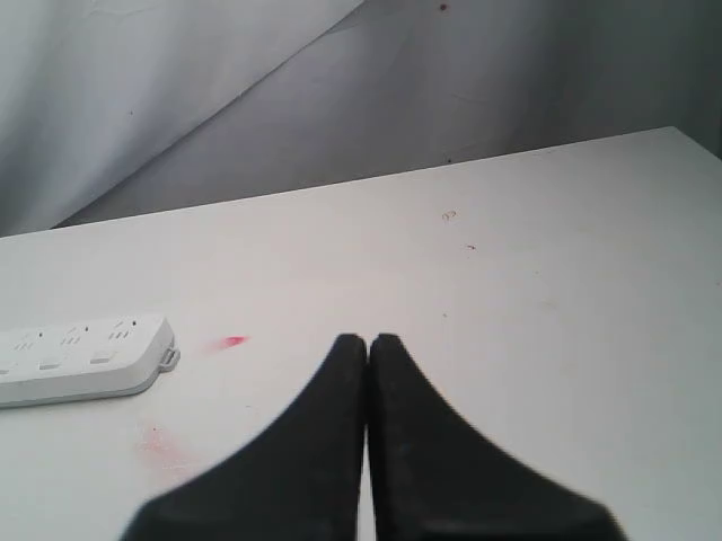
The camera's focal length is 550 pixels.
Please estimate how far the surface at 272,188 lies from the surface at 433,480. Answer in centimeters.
approx. 77.5 cm
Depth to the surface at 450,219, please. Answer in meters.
approx. 0.552 m
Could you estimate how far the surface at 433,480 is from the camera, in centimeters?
approx. 6.3 cm
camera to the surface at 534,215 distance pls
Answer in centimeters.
approx. 53.1 cm
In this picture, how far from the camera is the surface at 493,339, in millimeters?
approx. 396 mm
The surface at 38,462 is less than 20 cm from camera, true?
nope
